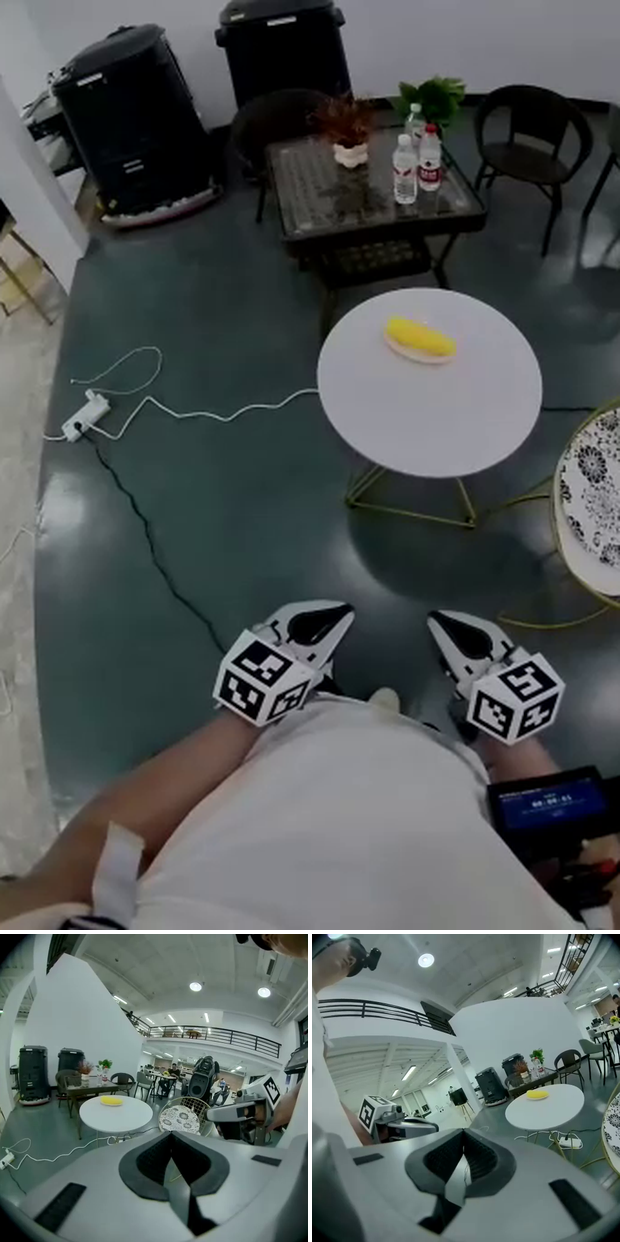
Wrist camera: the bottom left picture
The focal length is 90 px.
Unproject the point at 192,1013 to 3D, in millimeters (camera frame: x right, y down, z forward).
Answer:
(1977, -4193, 3935)

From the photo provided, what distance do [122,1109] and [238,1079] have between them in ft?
19.573

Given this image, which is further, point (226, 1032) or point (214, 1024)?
point (214, 1024)

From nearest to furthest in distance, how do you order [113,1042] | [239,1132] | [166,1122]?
[239,1132]
[166,1122]
[113,1042]

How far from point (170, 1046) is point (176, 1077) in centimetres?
265.0

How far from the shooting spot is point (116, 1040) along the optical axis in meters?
2.844

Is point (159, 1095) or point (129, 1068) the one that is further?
point (129, 1068)

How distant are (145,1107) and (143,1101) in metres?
1.847

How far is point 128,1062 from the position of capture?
11.806 feet

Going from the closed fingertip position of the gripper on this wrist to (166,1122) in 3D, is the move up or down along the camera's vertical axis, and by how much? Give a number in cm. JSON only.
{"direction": "down", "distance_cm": 27.9}

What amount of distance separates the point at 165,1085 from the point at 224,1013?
4.775m

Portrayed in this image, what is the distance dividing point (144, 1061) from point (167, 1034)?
219.8 centimetres

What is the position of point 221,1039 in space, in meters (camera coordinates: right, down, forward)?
(3.139, -2.354, 3.290)

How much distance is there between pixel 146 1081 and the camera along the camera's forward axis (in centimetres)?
222.4

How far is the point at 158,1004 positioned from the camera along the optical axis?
4.178 meters

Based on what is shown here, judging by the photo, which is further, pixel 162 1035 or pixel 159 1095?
pixel 162 1035

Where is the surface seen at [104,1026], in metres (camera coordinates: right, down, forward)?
(-1.552, -1.849, 2.367)

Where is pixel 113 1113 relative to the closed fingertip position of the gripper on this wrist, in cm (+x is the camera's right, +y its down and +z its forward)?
(-28.6, 10.7, 46.1)

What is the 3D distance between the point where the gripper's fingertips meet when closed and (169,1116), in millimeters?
873

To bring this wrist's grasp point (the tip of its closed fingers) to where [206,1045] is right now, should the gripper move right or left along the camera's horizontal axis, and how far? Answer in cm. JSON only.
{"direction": "right", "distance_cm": 239.5}

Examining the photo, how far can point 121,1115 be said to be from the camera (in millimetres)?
563

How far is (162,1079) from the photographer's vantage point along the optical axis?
130.10 inches

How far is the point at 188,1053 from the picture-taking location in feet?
15.141

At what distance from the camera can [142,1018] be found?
543.7cm

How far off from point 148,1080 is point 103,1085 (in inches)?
48.12

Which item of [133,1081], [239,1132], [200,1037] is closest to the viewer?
[239,1132]

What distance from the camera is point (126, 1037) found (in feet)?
10.379
